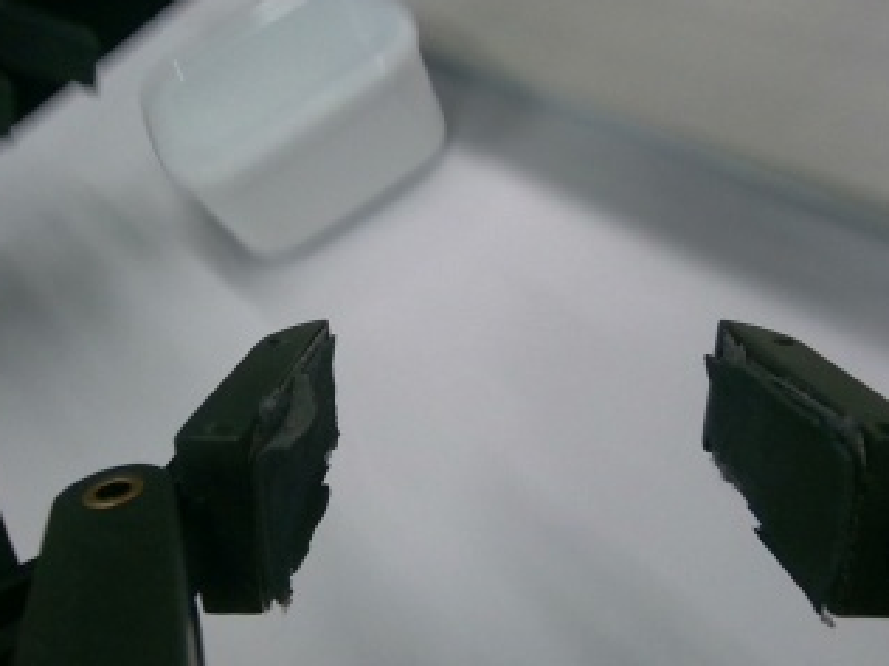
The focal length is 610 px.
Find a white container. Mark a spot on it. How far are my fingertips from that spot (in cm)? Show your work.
Where the fingertips would meet: at (517, 363), depth ≈ 11.2 cm
White container: at (293, 111), depth ≈ 24.1 cm
Forward = object depth - fingertip depth = 24.1 - 11.2 = 12.9 cm
Right of the fingertips ≈ -7.8 cm
Down from the fingertips ≈ -9.3 cm
Straight-line distance = √(forward² + right² + down²) = √(12.9² + (-7.8)² + (-9.3)²) = 17.7 cm
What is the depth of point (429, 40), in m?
0.33
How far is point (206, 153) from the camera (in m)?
0.25
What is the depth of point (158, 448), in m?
0.26
